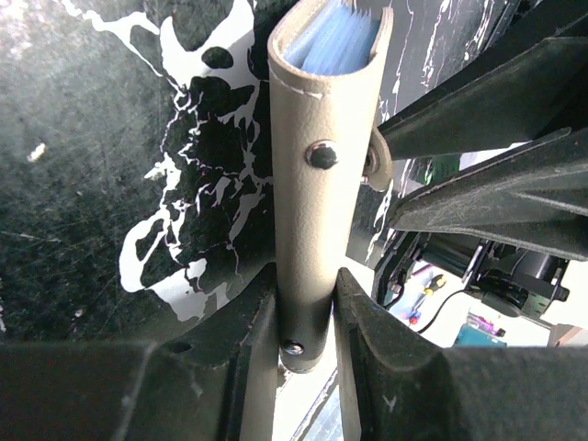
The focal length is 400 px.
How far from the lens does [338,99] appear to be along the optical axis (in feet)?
0.240

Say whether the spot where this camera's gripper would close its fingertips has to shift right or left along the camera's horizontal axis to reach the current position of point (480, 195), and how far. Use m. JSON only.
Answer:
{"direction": "right", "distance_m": 0.052}

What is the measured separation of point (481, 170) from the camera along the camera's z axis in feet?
0.383

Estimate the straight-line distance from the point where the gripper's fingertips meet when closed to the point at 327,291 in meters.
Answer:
0.036

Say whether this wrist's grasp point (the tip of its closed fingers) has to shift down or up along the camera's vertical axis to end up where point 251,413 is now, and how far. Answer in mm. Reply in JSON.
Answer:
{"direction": "down", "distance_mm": 20}

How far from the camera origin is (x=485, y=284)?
39.6cm

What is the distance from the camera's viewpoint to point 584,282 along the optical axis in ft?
1.148

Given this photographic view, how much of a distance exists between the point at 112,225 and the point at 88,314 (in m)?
0.022

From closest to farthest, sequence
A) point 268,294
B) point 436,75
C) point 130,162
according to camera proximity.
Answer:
1. point 130,162
2. point 268,294
3. point 436,75

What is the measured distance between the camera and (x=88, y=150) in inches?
2.93

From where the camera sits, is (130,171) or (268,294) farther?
(268,294)

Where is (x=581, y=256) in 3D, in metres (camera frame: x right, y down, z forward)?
(0.104, 0.013, 0.137)

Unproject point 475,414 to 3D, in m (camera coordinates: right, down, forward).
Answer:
(0.015, 0.016, 0.031)

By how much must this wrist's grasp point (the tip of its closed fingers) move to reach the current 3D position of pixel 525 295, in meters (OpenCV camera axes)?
(0.217, 0.052, 0.217)

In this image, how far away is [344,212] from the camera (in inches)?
3.71

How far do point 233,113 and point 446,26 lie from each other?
0.566 ft

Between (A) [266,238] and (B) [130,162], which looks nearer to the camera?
(B) [130,162]

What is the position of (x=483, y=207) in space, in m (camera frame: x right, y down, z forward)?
(0.061, -0.004, 0.125)

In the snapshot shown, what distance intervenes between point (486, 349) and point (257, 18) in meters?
0.090

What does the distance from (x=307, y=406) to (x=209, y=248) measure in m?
0.152

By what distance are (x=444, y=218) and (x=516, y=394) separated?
0.104 metres

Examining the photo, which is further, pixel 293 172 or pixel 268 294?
pixel 268 294

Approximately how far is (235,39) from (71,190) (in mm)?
49

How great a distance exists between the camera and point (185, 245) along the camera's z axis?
110mm

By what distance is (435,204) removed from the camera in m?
0.121

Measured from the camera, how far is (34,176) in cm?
6.8

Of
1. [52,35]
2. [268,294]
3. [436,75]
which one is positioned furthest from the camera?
[436,75]
